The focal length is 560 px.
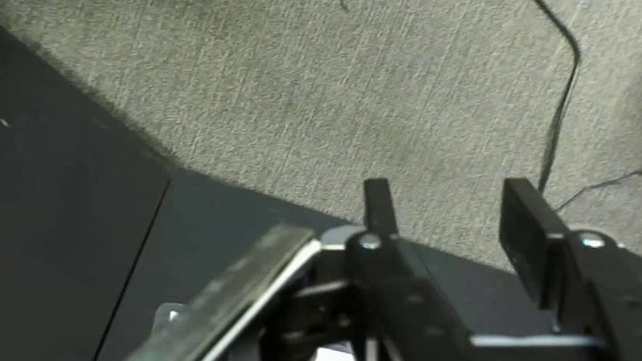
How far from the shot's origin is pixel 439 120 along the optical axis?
1053mm

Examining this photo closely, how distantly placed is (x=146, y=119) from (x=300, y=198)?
31.0cm

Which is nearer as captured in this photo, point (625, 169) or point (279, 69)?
point (279, 69)

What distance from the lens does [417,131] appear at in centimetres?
105.5

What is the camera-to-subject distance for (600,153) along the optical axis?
1.118m

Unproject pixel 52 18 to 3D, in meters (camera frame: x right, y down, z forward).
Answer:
(-0.432, -0.262, 0.926)

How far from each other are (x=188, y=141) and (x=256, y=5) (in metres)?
0.268

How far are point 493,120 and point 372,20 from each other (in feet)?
1.012

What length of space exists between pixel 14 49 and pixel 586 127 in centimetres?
104.8

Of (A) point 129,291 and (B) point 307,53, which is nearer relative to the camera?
(A) point 129,291

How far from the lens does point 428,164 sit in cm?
108.0

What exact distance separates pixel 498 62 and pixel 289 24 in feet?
1.301

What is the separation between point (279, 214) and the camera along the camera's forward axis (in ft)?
2.772

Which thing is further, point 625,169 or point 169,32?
point 625,169

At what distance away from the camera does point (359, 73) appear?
3.301 ft

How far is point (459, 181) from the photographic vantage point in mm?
1100

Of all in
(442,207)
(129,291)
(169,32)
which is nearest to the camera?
(129,291)

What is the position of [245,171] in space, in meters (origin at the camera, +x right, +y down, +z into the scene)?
(-0.139, -0.017, 1.043)

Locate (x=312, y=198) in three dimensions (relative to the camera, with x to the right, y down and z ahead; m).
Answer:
(-0.014, 0.033, 1.075)

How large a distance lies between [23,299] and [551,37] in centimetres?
95.0

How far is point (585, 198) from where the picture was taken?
45.38 inches

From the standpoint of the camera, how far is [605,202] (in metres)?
1.162

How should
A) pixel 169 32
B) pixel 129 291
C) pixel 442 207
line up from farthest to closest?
pixel 442 207
pixel 169 32
pixel 129 291
